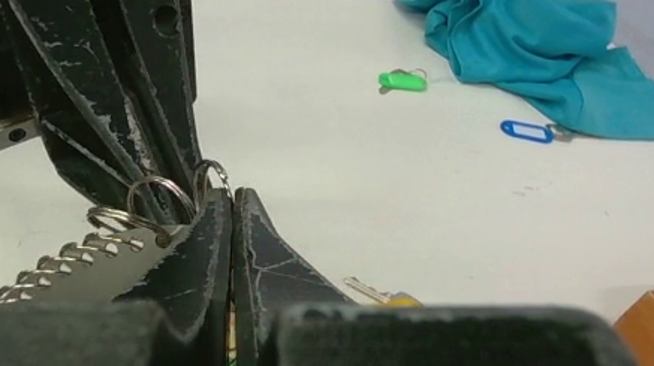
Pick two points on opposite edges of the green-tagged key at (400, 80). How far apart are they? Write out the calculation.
Physical span ≈ 5.2 cm
Opposite edges: (377, 81), (427, 79)
Apparent span = √((427 - 377)² + (81 - 79)²) = 50 px
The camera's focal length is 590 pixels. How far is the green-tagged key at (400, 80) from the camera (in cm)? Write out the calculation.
Distance = focal length · physical span / apparent span = 590 · 5.2 / 50 = 61.4 cm
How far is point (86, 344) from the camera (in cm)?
3.2
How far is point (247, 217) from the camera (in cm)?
11.8
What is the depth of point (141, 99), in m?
0.165
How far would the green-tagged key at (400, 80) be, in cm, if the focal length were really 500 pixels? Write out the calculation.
Distance = focal length · physical span / apparent span = 500 · 5.2 / 50 = 52.0 cm
